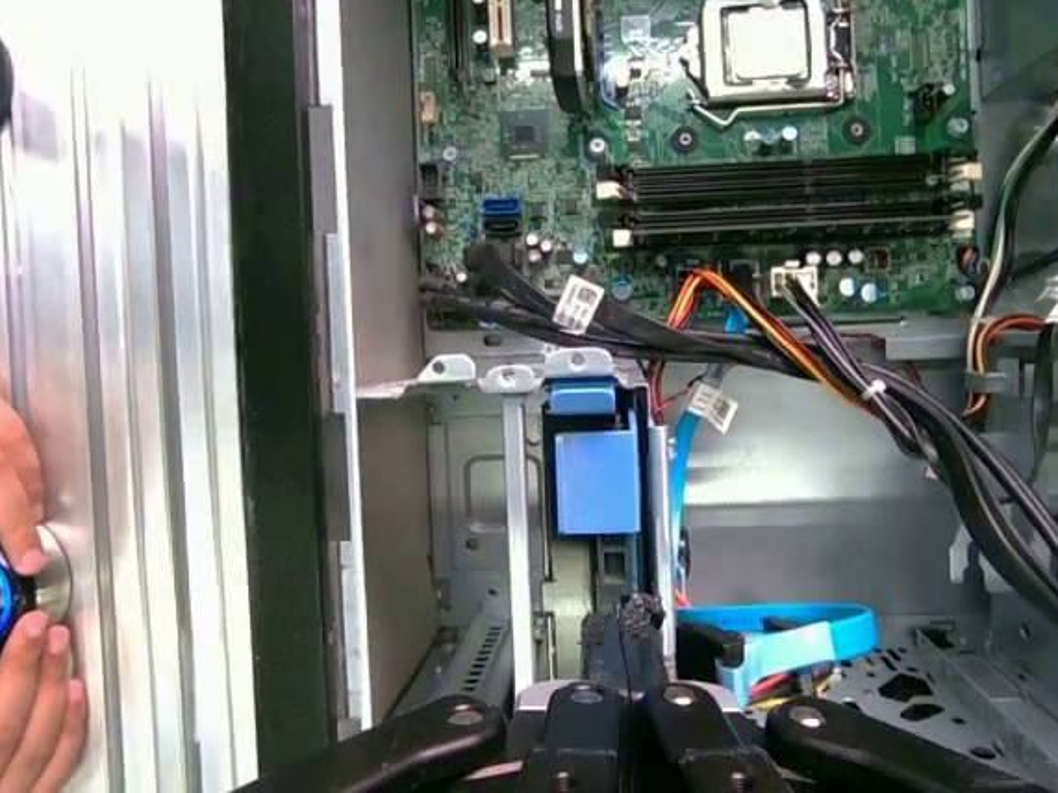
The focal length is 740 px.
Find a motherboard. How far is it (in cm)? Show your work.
Pixel: (667, 89)
Opposite edges: (419, 110), (971, 110)
Apparent size = 971 − 419 = 552 px
Actual size ≈ 24.1 cm
Distance from the camera = focal length × actual size / apparent size = 740 × 24.1 / 552 = 32.3 cm
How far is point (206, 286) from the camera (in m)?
0.357
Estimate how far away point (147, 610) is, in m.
0.362
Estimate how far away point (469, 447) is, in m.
0.344
